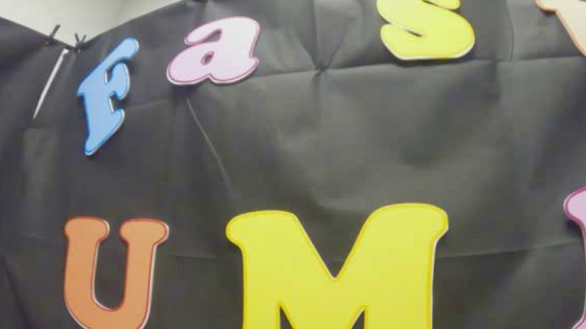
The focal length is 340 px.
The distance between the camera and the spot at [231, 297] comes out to 482 mm.
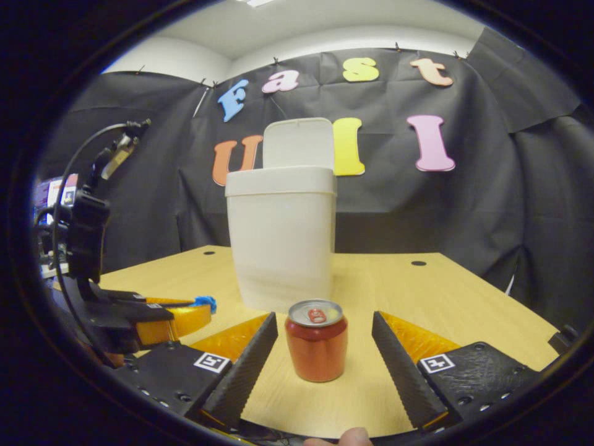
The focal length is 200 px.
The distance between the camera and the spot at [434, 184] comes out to 606 mm.
